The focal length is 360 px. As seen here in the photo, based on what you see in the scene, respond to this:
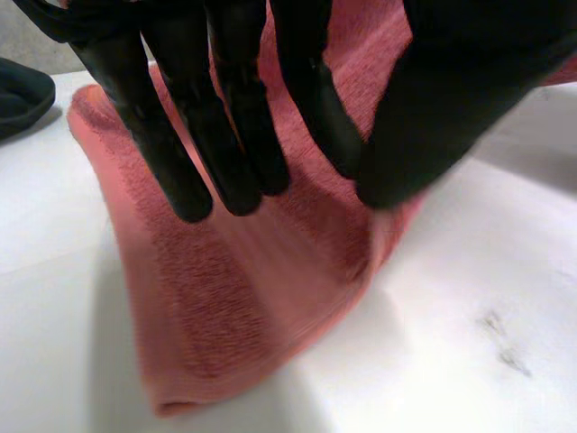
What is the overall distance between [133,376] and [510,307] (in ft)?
0.478

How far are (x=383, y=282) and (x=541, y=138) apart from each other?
0.575 feet

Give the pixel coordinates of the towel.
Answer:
(235, 299)

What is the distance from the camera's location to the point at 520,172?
0.681ft

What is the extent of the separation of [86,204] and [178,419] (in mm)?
148

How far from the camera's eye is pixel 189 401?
0.116m

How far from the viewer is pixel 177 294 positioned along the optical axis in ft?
0.494

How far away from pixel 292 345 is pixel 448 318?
0.201 ft

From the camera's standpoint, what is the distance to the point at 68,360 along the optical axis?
12.9 centimetres

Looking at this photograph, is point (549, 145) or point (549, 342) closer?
point (549, 342)

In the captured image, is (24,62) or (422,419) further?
(24,62)

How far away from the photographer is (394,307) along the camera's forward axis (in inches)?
5.54

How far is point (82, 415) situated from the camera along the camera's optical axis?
0.378ft

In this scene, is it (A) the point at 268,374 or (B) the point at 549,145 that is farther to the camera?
(B) the point at 549,145

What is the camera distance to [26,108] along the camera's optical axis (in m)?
0.312

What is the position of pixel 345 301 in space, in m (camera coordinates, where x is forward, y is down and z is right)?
(0.139, 0.032, 0.022)

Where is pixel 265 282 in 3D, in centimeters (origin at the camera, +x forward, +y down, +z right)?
(15.3, 2.7, -1.0)

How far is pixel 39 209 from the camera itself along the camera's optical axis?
208 mm
